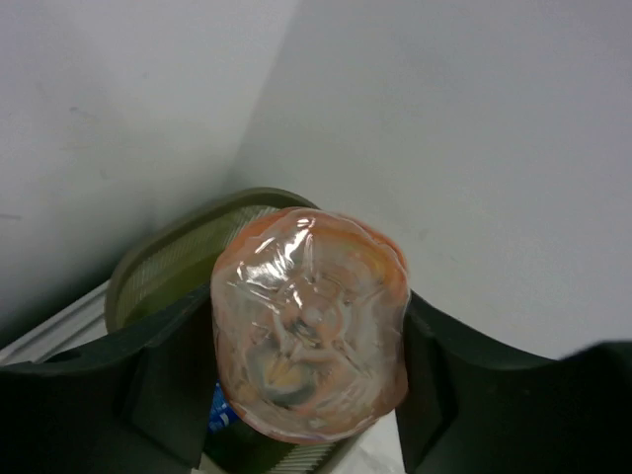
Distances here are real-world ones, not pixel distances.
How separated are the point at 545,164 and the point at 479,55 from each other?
0.169 m

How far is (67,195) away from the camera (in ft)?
1.622

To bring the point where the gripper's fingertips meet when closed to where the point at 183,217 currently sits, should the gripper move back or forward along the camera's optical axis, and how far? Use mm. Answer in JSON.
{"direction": "forward", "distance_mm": 226}

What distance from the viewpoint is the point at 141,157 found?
56.3 cm

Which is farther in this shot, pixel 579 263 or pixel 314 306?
pixel 579 263

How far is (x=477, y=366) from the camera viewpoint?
0.201 feet

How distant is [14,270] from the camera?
511 millimetres

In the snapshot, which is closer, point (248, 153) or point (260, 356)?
point (260, 356)

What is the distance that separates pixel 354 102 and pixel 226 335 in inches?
22.41

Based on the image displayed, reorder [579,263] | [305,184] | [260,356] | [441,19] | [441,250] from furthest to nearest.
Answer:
[305,184]
[441,250]
[579,263]
[441,19]
[260,356]

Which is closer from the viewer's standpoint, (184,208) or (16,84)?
(16,84)

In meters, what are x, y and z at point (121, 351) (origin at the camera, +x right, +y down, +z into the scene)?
(-0.040, 0.022, 0.078)

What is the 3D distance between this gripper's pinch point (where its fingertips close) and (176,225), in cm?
25.4

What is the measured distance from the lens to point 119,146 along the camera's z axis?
0.509 m

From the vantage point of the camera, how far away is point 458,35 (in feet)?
1.613

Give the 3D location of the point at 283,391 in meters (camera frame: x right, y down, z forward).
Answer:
(-0.010, 0.041, 0.106)

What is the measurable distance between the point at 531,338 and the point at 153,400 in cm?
71.6

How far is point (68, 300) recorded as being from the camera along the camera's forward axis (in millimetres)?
675

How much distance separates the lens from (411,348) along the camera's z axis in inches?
3.95

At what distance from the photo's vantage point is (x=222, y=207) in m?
0.412

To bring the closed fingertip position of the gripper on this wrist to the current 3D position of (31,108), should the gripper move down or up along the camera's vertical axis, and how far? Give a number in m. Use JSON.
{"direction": "up", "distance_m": 0.144}

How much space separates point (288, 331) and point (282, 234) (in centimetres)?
2.9

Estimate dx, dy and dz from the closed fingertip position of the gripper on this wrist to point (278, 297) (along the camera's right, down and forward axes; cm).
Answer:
(-0.5, -0.1, -4.0)

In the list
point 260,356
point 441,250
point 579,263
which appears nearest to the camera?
point 260,356

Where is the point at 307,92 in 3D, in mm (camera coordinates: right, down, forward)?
(-19, -252, 647)

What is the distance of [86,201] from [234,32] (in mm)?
312

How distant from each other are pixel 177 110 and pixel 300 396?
0.538 m
